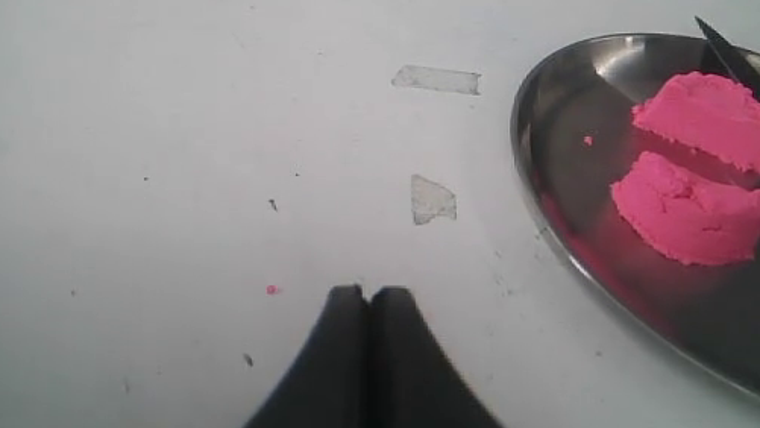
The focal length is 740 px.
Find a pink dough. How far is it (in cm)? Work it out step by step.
Location: (698, 220)
Endpoints: (672, 258), (700, 176)
Apparent span = sqrt((700 - 672)**2 + (258 - 176)**2) = 87 px
Physical span ~ 4.0 cm
Depth = focal length * physical span / apparent span = 740 * 4.0 / 87 = 34.0 cm
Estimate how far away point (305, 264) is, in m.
0.30
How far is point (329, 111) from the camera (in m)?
0.38
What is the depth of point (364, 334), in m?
0.10
